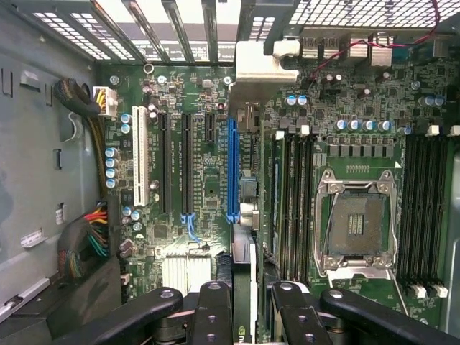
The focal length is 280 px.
The CPU socket at (x=357, y=224) is roughly 7.5 centimeters across.
The CPU socket at (x=357, y=224) appears at a camera distance of 26.4 centimeters.
